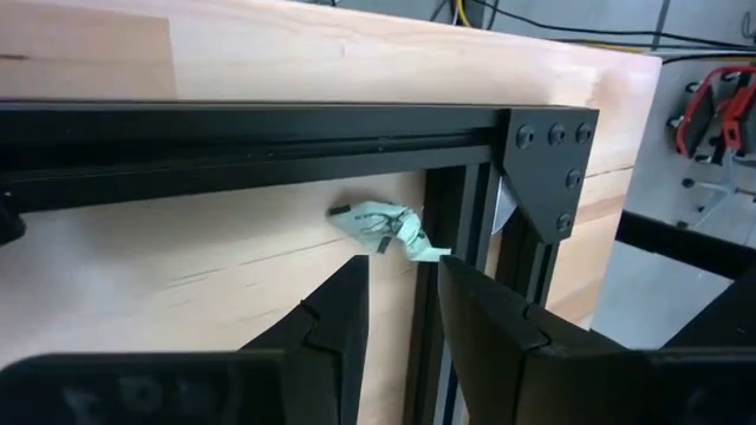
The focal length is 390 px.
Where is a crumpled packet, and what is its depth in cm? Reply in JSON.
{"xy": [390, 227], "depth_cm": 13.5}
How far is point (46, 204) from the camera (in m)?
0.075
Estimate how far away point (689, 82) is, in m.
1.974
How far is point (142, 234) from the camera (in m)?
0.103
